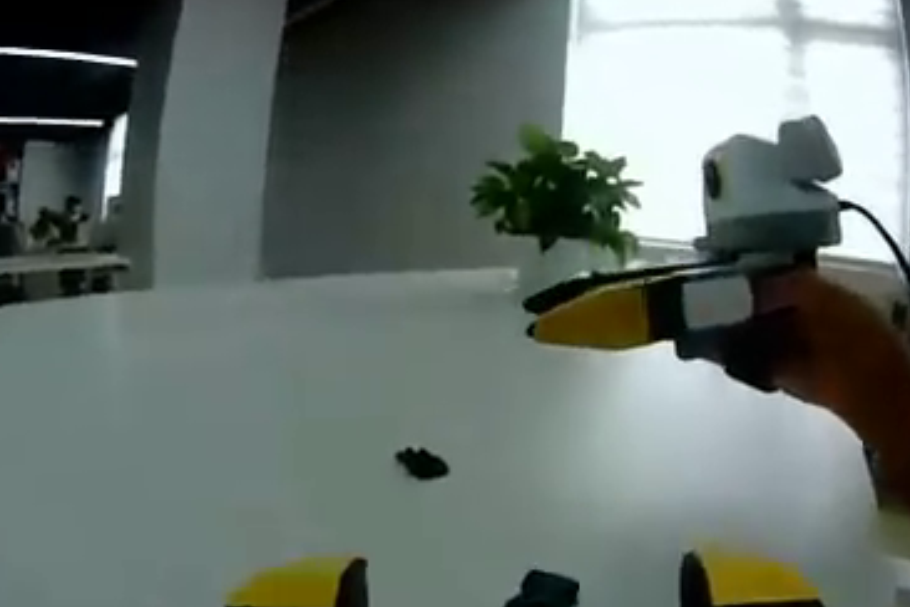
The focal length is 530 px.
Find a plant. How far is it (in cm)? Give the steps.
Location: (565, 190)
Opposite edges: (490, 170), (621, 218)
Size in pixels = √((621 - 490)² + (218 - 170)²) = 140 px
Real size ≈ 30.2 cm
Depth = focal length · real size / size in pixels = 530 · 30.2 / 140 = 114.3 cm
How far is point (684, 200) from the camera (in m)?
2.230
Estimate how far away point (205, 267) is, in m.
2.445
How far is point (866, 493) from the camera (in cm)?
23.7
